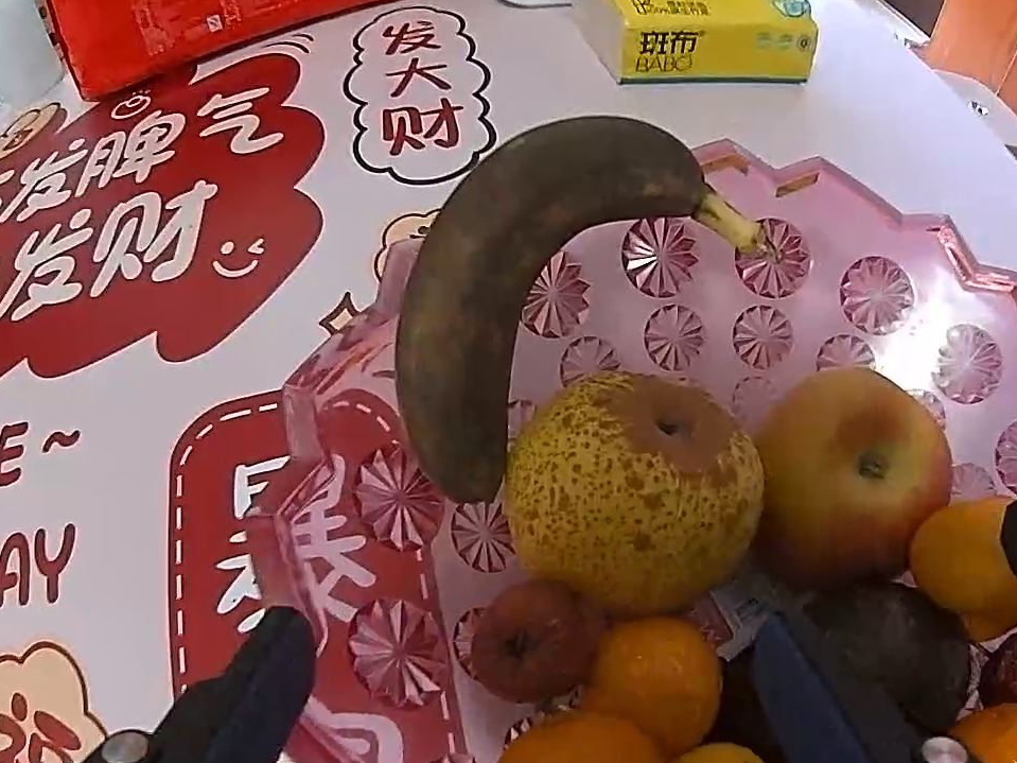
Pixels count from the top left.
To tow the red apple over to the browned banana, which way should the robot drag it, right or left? left
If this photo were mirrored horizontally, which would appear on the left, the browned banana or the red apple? the red apple
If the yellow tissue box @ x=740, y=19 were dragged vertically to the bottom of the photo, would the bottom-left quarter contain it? no
